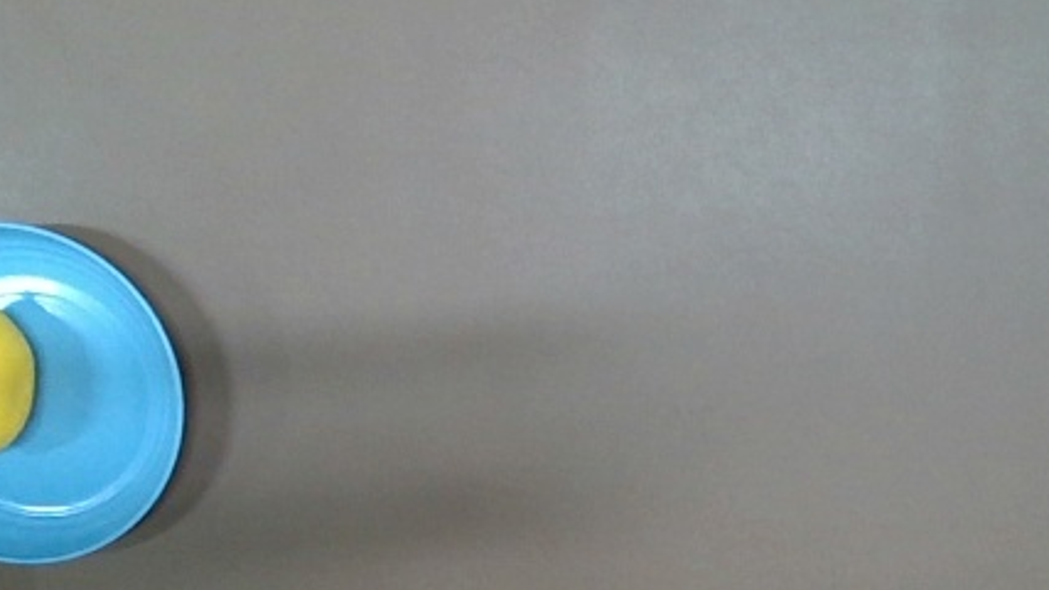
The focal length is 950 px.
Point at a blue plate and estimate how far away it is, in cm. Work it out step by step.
Position in the image: (92, 460)
Endpoints: (11, 224), (11, 561)
Apparent size = 561 - 224 = 337 px
Actual size ~ 19.6 cm
Depth = focal length * actual size / apparent size = 950 * 19.6 / 337 = 55.3 cm
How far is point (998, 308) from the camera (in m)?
0.543
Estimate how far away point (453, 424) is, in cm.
56.1
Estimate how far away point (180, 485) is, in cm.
57.1
